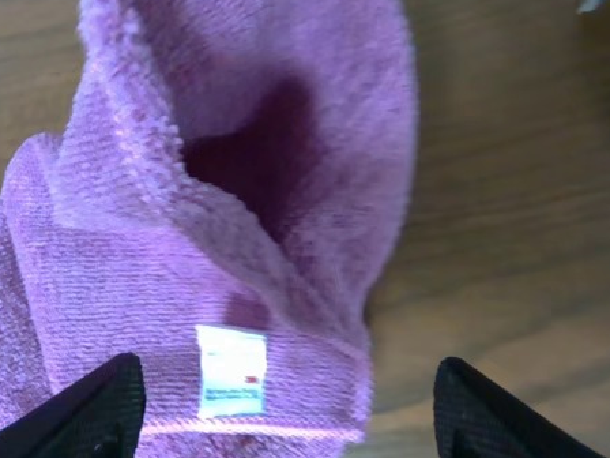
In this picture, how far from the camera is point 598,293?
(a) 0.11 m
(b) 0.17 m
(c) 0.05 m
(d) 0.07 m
b

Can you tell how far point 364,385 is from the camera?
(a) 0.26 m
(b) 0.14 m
b

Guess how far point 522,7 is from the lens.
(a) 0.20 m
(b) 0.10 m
a

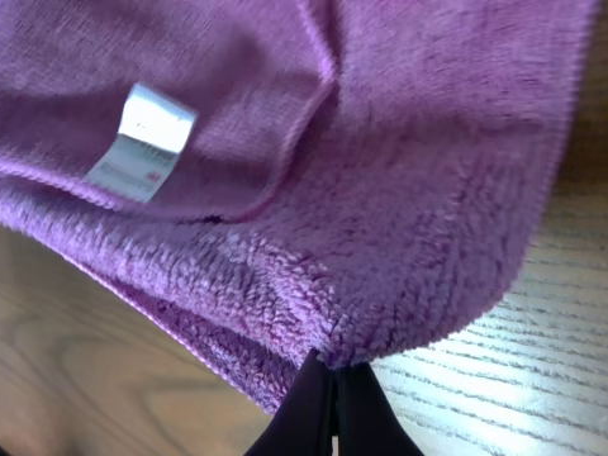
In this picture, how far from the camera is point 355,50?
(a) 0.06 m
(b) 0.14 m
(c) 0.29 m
b

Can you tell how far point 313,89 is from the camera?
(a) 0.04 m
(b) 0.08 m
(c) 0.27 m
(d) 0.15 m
d

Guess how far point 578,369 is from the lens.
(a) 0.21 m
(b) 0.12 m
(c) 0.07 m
b

